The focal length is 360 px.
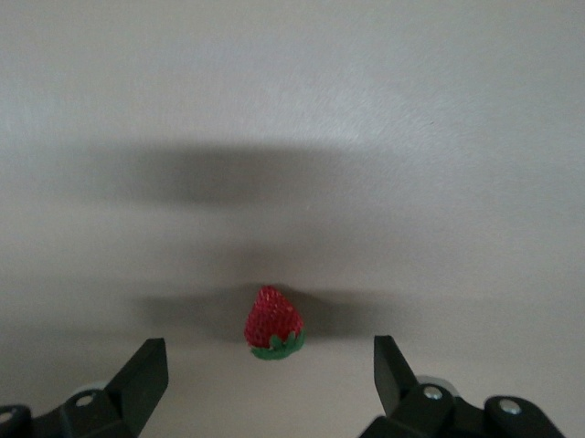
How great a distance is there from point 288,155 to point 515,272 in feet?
0.453

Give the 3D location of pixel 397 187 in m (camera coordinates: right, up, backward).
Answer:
(0.053, 0.017, -0.183)

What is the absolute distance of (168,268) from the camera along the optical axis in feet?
0.633

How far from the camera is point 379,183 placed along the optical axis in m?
0.183

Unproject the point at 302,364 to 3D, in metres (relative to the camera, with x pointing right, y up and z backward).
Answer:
(0.004, -0.083, -0.202)

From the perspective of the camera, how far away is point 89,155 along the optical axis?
183 millimetres

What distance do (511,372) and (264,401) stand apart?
0.472 feet

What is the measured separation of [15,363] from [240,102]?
0.199m

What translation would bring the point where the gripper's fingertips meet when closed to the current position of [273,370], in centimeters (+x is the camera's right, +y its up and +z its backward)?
(-0.1, -2.7, -3.9)

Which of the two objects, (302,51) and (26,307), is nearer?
(302,51)

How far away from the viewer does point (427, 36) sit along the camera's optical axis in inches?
6.69

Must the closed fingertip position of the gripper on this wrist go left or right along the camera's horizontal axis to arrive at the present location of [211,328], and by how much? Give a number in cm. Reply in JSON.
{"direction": "left", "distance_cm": 3.6}

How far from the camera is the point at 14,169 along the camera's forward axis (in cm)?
18.5

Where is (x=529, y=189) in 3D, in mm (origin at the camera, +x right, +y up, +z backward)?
(122, 16, -182)

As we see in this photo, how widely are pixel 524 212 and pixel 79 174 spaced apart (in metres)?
0.234

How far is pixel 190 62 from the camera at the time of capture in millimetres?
174

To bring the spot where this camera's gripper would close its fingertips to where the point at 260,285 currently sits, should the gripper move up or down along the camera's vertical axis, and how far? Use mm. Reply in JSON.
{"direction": "up", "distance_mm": 24}

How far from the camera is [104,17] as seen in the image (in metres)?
0.171

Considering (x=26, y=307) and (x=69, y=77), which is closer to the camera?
(x=69, y=77)

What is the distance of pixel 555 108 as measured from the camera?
6.86 inches

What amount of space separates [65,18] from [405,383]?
220 mm

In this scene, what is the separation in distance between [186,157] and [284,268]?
0.256 feet

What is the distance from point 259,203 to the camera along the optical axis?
18.6cm

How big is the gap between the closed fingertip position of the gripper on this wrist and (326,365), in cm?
5.3

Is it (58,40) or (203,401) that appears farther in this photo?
(203,401)
